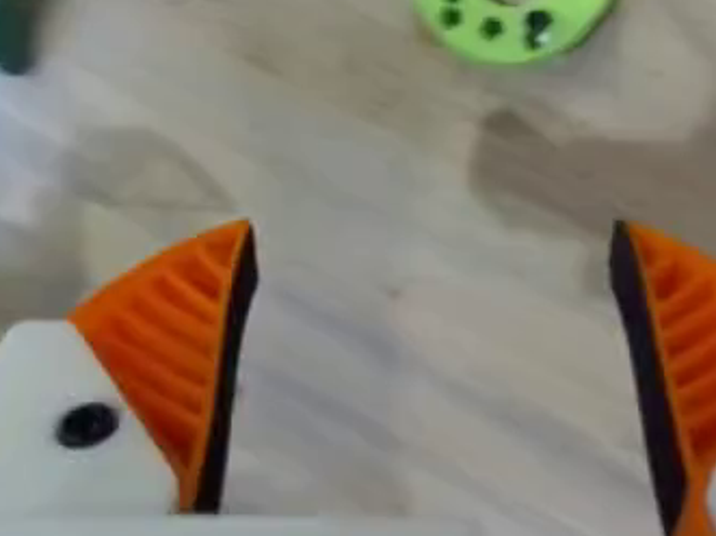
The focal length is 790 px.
How much distance separates the camera from point (124, 199), in inches? 17.7 inches
Depth to point (483, 70), please. Give it in inches. 13.9 inches
Quick one: point (509, 63) nearer the lens than point (167, 128)? (yes/no) yes
How far is point (295, 485) from where the picture was taken, in inches? 18.3 inches
quick q: point (303, 303) under 20 inches from the cam? (yes/no) yes
